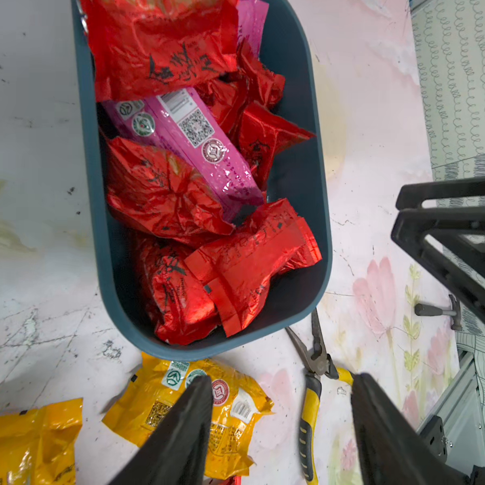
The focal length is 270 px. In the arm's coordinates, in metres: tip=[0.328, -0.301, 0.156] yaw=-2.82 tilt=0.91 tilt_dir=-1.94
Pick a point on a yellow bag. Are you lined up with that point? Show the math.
Yellow bag: pixel (16, 448)
Spot straight below the gripper: (199, 354)
Error right in the image ≈ -0.071 m
Error up in the image ≈ -0.036 m
Image right, in the arm's axes = (cos(yaw), sin(yaw)) = (cos(-2.82), sin(-2.82)) = (-0.949, -0.316)
Image up, in the arm's axes = (-sin(yaw), cos(yaw)) = (0.316, -0.949)
Move = error right × image right + error up × image up = -0.071 × (-0.949, -0.316) + (-0.036) × (0.316, -0.949) = (0.056, 0.057) m
Goal = tip + move = (0.328, -0.301) + (0.056, 0.057) = (0.384, -0.244) m
Length of the move = √(0.056² + 0.057²) = 0.080 m
Lined up (within 0.02 m)? 0.080 ≥ 0.02, so no
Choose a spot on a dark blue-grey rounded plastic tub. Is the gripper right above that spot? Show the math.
Dark blue-grey rounded plastic tub: pixel (296, 180)
Spot straight below the gripper: (199, 354)
Error right in the image ≈ 0.093 m
Error up in the image ≈ 0.124 m
Image right, in the arm's axes = (cos(yaw), sin(yaw)) = (cos(-2.82), sin(-2.82)) = (-0.949, -0.316)
Image up, in the arm's axes = (-sin(yaw), cos(yaw)) = (0.316, -0.949)
Move = error right × image right + error up × image up = 0.093 × (-0.949, -0.316) + 0.124 × (0.316, -0.949) = (-0.049, -0.147) m
Goal = tip + move = (0.328, -0.301) + (-0.049, -0.147) = (0.279, -0.448) m
Length of the move = √((-0.049)² + (-0.147)²) = 0.155 m
Lined up (within 0.02 m)? 0.155 ≥ 0.02, so no
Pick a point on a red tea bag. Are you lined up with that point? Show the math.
Red tea bag: pixel (162, 199)
Spot straight below the gripper: (199, 354)
Error right in the image ≈ -0.023 m
Error up in the image ≈ 0.082 m
Image right, in the arm's axes = (cos(yaw), sin(yaw)) = (cos(-2.82), sin(-2.82)) = (-0.949, -0.316)
Image up, in the arm's axes = (-sin(yaw), cos(yaw)) = (0.316, -0.949)
Move = error right × image right + error up × image up = -0.023 × (-0.949, -0.316) + 0.082 × (0.316, -0.949) = (0.048, -0.071) m
Goal = tip + move = (0.328, -0.301) + (0.048, -0.071) = (0.376, -0.372) m
Length of the move = √(0.048² + (-0.071)²) = 0.086 m
Lined up (within 0.02 m)? 0.086 ≥ 0.02, so no
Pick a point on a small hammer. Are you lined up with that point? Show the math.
Small hammer: pixel (426, 310)
Spot straight below the gripper: (199, 354)
Error right in the image ≈ 0.417 m
Error up in the image ≈ 0.002 m
Image right, in the arm's axes = (cos(yaw), sin(yaw)) = (cos(-2.82), sin(-2.82)) = (-0.949, -0.316)
Image up, in the arm's axes = (-sin(yaw), cos(yaw)) = (0.316, -0.949)
Move = error right × image right + error up × image up = 0.417 × (-0.949, -0.316) + 0.002 × (0.316, -0.949) = (-0.395, -0.134) m
Goal = tip + move = (0.328, -0.301) + (-0.395, -0.134) = (-0.067, -0.435) m
Length of the move = √((-0.395)² + (-0.134)²) = 0.417 m
Lined up (within 0.02 m)? 0.417 ≥ 0.02, so no
